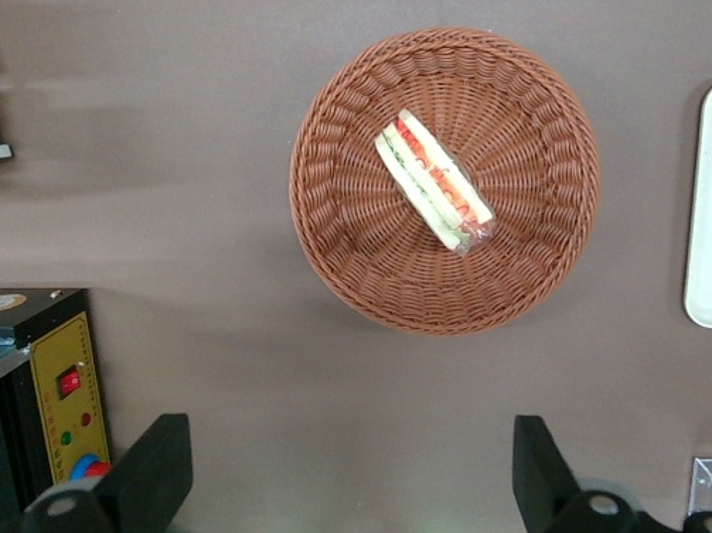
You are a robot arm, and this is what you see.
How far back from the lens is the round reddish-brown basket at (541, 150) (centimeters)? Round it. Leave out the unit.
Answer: 53
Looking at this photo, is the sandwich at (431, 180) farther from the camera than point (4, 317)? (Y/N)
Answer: N
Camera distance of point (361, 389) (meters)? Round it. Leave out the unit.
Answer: 0.64
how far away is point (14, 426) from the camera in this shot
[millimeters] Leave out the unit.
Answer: 542
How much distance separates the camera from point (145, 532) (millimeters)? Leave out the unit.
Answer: 127
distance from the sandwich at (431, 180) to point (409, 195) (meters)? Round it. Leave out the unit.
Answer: 0.02
